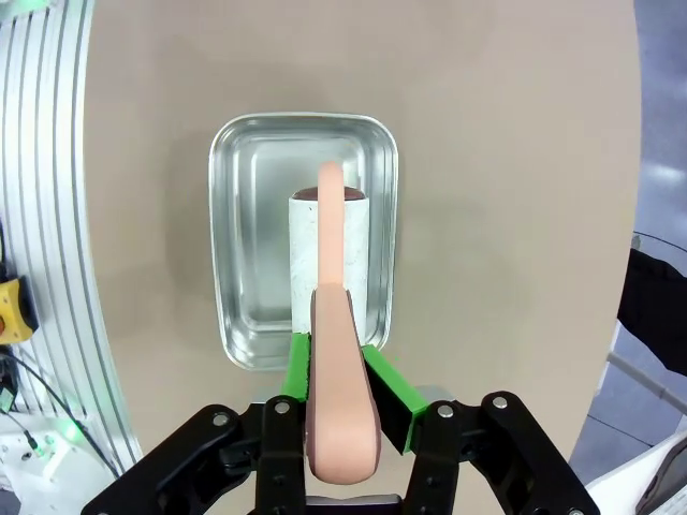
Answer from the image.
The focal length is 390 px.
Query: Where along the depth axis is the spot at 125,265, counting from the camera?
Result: 295 millimeters
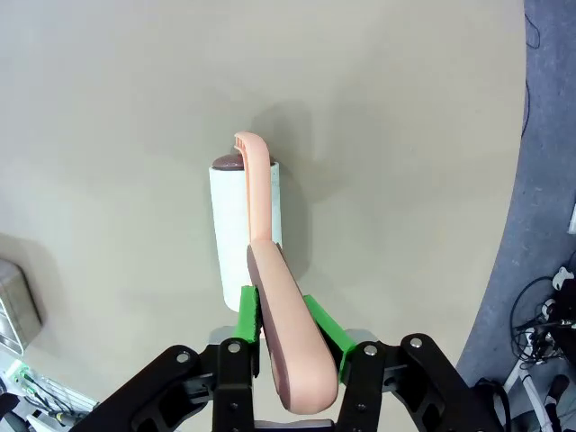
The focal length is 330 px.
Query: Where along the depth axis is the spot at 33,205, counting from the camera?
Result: 277 millimeters
